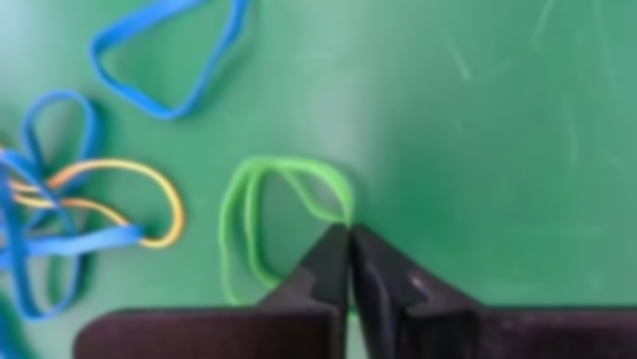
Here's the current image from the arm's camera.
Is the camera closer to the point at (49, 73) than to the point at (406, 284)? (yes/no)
no

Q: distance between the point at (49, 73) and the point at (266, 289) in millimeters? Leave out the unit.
140

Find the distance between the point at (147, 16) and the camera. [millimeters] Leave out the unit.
133

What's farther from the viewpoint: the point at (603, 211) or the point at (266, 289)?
point at (266, 289)

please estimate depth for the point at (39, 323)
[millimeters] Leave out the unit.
159

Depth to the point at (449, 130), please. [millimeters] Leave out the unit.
115

